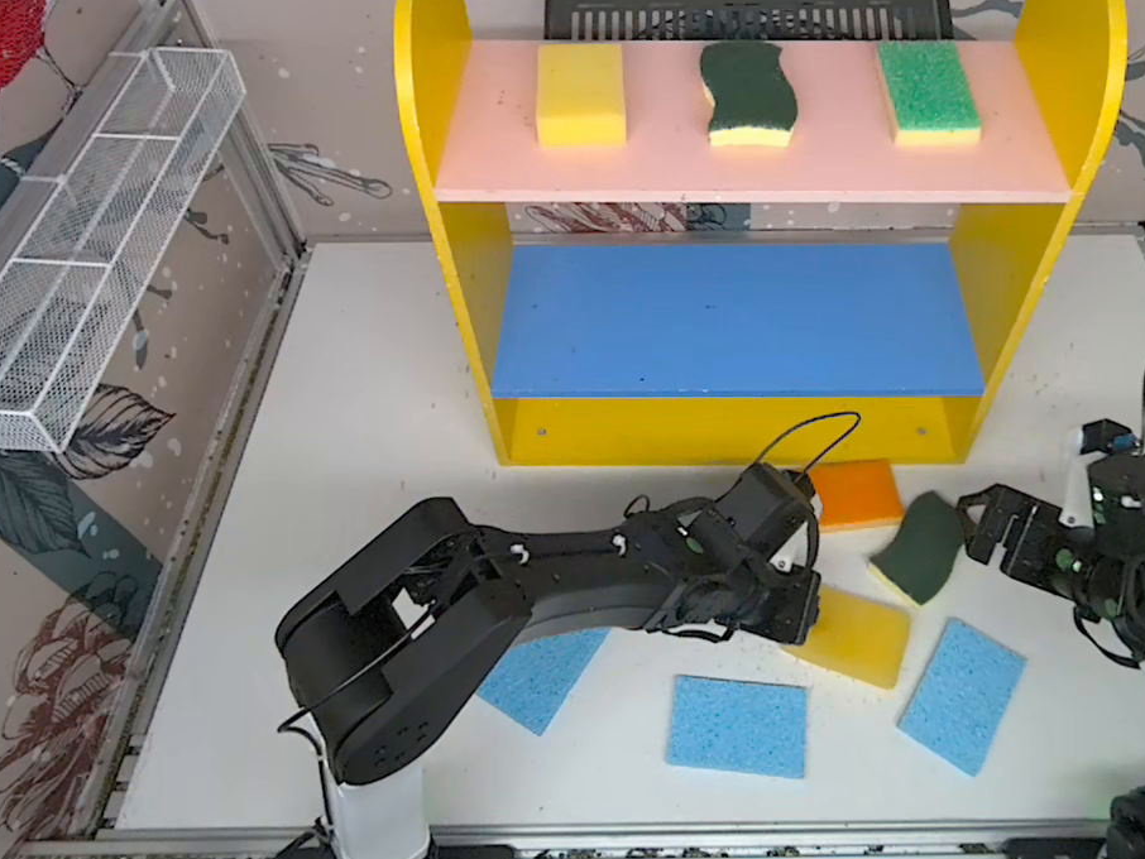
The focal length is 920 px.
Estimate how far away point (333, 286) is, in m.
1.206
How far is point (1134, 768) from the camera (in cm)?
82.2
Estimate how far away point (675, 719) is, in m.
0.830
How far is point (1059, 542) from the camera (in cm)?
72.1
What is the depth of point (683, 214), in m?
1.258
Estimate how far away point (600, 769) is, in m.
0.815
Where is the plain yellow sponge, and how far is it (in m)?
(580, 92), 0.735 m
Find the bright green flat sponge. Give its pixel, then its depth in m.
(926, 86), 0.752 m
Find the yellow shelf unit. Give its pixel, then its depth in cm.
(575, 353), 93.2 cm
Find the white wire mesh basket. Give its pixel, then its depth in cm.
(33, 346), 72.6 cm
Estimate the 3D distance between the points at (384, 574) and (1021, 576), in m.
0.496
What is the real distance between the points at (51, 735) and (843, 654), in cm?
71.6
